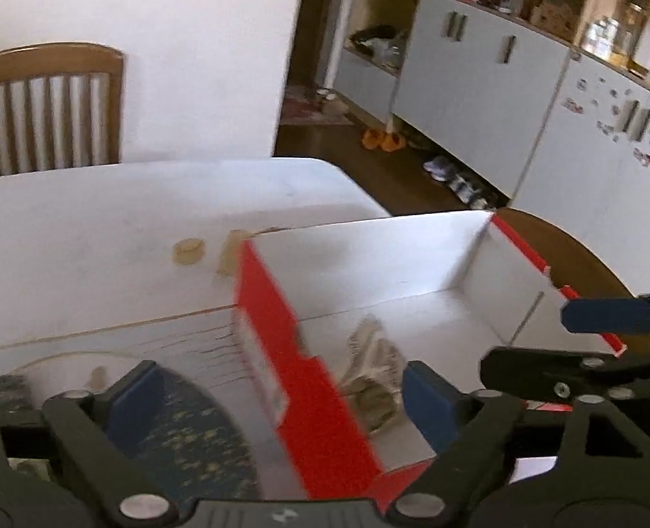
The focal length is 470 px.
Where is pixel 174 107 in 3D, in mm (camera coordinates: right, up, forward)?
(-432, 455, 1262)

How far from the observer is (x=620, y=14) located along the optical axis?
5.204ft

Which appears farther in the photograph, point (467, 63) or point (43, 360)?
point (467, 63)

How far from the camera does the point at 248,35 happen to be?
123.7cm

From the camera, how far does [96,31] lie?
998 mm

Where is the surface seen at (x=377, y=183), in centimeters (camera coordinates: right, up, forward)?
(27.2, 41.2, 238.7)

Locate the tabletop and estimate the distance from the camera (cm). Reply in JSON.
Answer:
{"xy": [37, 246], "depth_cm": 44.1}

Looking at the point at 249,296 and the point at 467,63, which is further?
the point at 467,63

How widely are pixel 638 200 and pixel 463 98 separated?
3.430 feet

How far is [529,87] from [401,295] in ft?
6.001

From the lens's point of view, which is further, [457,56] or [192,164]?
[457,56]

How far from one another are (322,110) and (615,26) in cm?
189.3

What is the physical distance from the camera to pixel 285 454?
33.8cm

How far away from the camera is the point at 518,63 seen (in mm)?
1902

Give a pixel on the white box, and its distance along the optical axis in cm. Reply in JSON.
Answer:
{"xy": [288, 372], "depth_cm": 31.1}

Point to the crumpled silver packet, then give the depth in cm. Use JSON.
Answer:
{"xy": [373, 372], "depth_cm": 35.7}

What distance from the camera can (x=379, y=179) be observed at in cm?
242.5

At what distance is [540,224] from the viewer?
69.0 cm

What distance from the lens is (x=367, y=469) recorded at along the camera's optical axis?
9.17 inches

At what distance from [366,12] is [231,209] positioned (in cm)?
284.5
